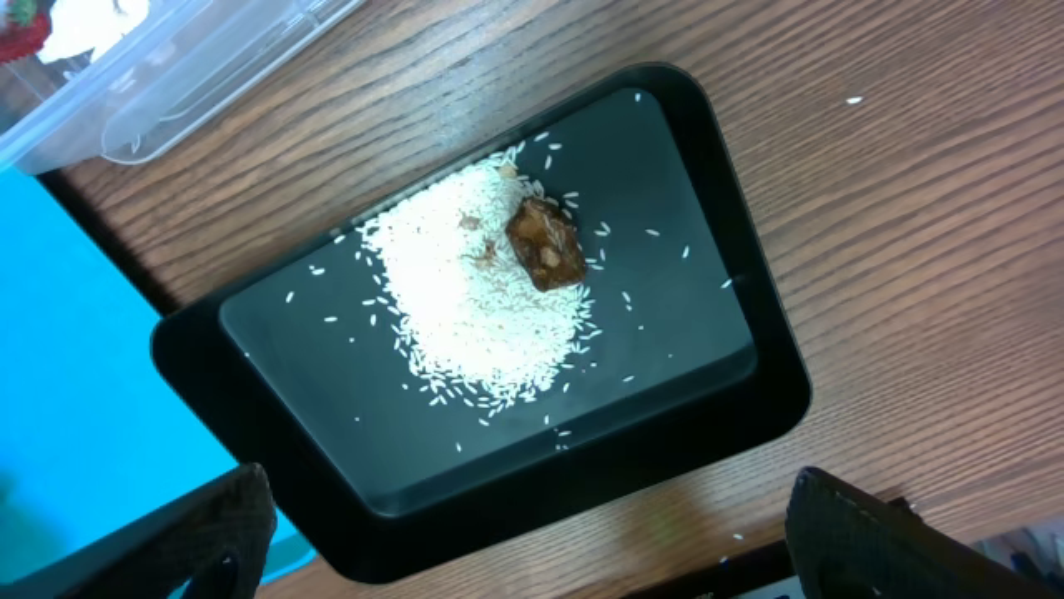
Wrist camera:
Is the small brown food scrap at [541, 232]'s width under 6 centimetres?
Yes
